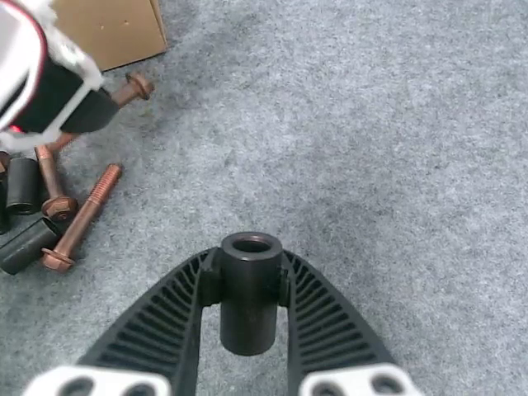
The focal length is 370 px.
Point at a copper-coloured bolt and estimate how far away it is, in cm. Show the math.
Pixel: (55, 259)
Endpoints: (49, 267), (116, 183)
Size in the image = √((116 − 49)² + (267 − 183)²) = 107 px
Actual size ≈ 6.5 cm
Distance from the camera = focal length × actual size / size in the image = 370 × 6.5 / 107 = 22.5 cm
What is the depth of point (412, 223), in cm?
24.7
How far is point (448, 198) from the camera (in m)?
0.254
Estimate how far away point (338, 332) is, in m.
0.090
